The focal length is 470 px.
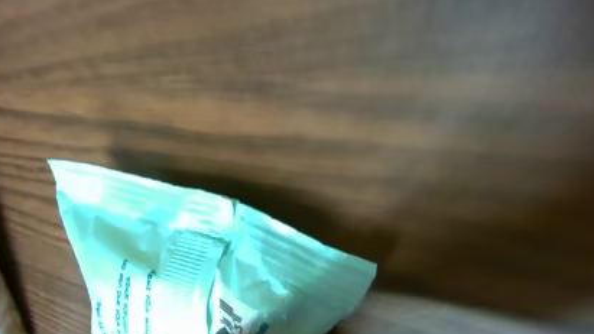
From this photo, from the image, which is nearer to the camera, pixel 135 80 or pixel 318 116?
pixel 318 116

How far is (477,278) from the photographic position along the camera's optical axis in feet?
0.294

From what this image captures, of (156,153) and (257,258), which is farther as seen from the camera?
(156,153)

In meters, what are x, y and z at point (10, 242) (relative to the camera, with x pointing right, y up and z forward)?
(-0.119, -0.031, 0.184)

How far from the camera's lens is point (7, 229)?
0.181m

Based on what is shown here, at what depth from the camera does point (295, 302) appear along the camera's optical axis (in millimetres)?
91

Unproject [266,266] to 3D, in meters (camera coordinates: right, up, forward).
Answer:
(-0.006, -0.020, 0.094)

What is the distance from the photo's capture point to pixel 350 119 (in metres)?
0.091

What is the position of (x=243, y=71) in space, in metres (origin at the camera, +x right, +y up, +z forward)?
(-0.011, 0.020, 0.099)

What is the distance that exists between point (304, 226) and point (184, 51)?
0.048 metres

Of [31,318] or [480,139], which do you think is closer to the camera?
[480,139]

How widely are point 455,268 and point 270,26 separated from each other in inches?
2.31

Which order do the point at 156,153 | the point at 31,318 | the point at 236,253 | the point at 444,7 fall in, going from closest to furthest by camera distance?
the point at 444,7
the point at 236,253
the point at 156,153
the point at 31,318

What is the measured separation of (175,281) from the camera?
0.106 metres

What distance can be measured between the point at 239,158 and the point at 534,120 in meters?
0.059

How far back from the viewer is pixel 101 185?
11.4 centimetres

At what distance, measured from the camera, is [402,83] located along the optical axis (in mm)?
84

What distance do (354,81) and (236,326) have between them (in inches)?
2.05

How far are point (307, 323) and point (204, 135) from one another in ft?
0.162

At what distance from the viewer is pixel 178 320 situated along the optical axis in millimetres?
108

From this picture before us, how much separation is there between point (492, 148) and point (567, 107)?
12 mm

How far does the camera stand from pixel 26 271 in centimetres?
18.6

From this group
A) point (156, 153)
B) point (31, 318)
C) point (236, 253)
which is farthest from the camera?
point (31, 318)
